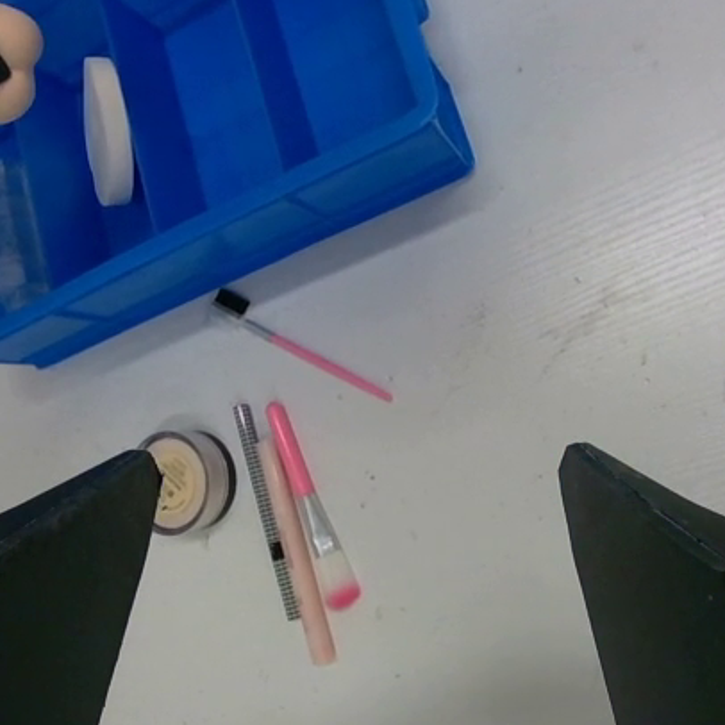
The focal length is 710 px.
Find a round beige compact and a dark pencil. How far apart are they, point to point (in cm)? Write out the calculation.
Round beige compact: at (184, 477), depth ≈ 41.3 cm
Dark pencil: at (266, 511), depth ≈ 41.3 cm
Offset in the image plane ≈ 5.2 cm
Depth offset = 41.3 - 41.3 = 0.0 cm
Total distance = sqrt(offset in the image plane^2 + depth offset^2) = sqrt(5.2^2 + 0.0^2) = 5.2 cm
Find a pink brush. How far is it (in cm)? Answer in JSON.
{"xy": [311, 511], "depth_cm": 40.3}
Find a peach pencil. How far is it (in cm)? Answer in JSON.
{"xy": [299, 568], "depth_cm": 40.1}
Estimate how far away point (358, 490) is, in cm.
39.8
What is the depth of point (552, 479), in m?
0.36
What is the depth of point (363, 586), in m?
0.39
